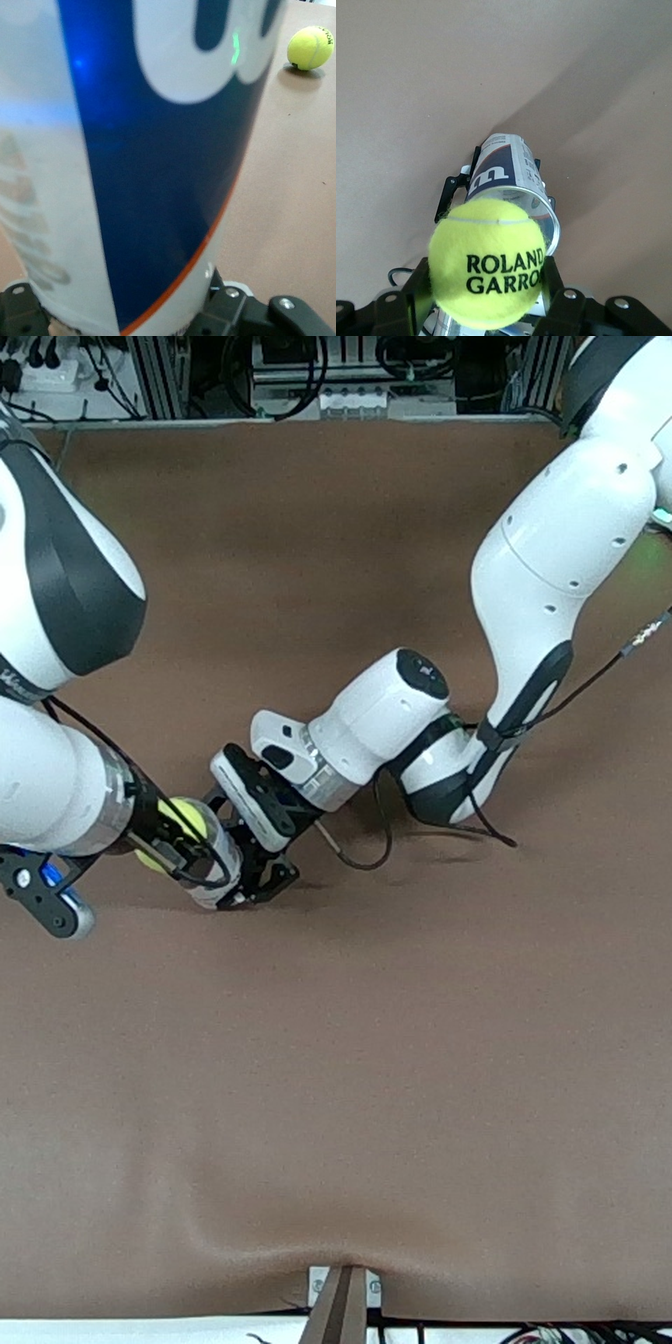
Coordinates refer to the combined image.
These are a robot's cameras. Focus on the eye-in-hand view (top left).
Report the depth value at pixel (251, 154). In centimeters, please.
30.3 centimeters.

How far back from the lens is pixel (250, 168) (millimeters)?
285 millimeters.

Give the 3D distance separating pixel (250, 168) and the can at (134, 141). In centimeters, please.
25.3 centimeters.

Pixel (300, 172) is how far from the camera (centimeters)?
28.7 centimeters.

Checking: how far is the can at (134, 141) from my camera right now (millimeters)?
49 millimeters.

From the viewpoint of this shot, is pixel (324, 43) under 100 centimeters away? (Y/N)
Y.

